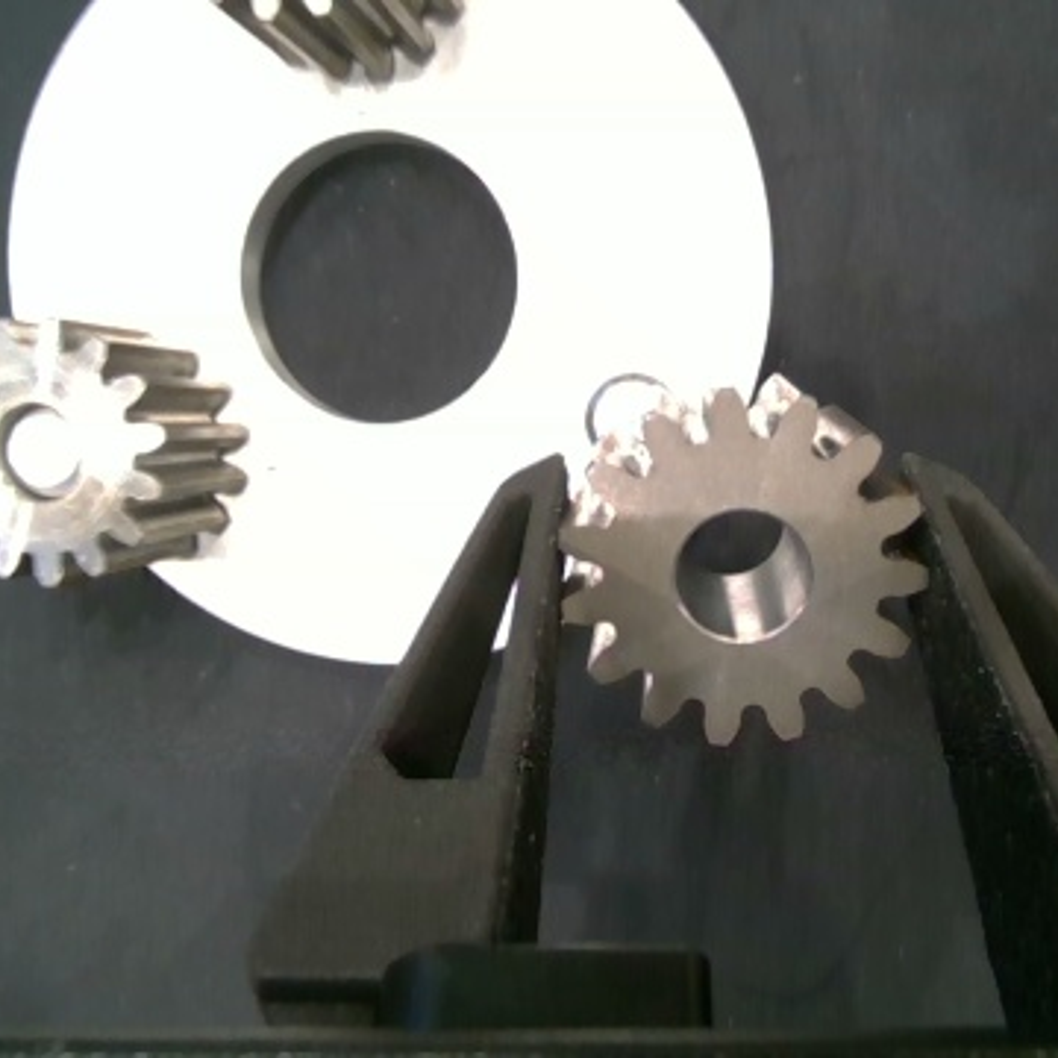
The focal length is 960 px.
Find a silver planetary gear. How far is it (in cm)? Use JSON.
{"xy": [77, 445], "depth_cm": 14.9}
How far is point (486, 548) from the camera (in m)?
0.101
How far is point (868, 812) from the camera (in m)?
0.181
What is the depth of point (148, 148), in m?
0.170
